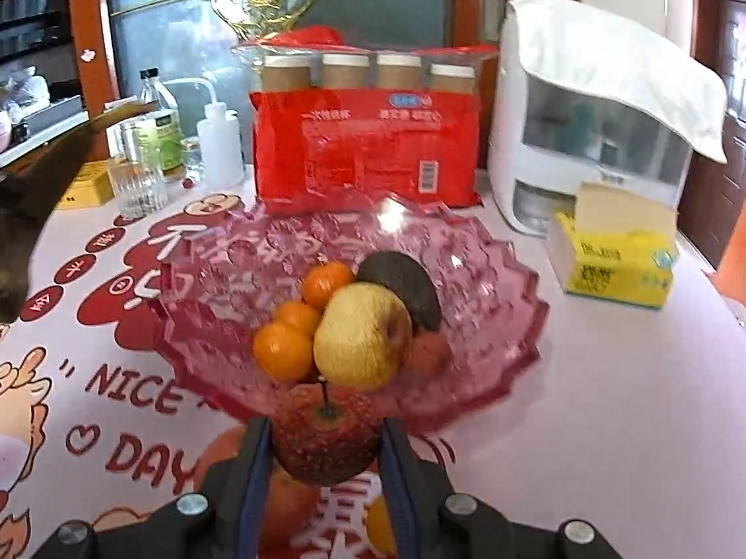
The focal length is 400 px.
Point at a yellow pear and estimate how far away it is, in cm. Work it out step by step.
Position in the image: (364, 328)
Endpoints: (321, 321), (402, 351)
Size in pixels = √((402 - 321)² + (351 - 321)²) = 86 px
Physical size ≈ 5.5 cm
Depth = focal length · physical size / size in pixels = 400 · 5.5 / 86 = 25.6 cm
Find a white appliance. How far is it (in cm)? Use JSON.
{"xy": [595, 98], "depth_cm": 31.7}
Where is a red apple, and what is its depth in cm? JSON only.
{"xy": [291, 501], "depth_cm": 18.2}
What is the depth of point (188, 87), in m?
0.545
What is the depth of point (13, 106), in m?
1.061
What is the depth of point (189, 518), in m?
0.073
